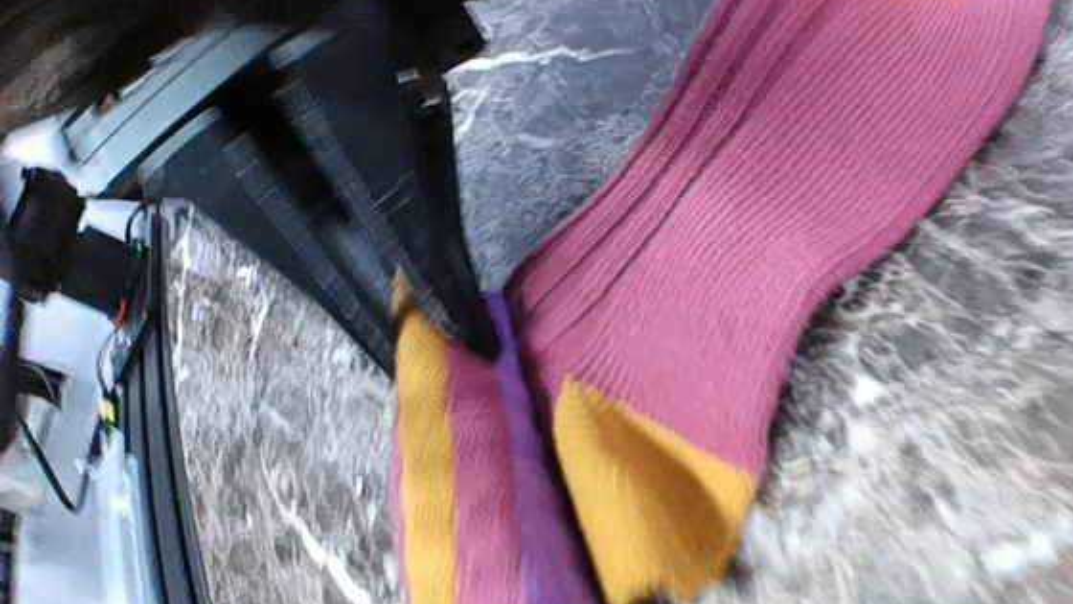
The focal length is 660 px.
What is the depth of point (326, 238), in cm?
11.9
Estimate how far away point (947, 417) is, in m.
0.094
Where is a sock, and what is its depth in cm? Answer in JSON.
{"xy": [501, 591], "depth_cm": 10.0}
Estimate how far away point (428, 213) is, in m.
0.120
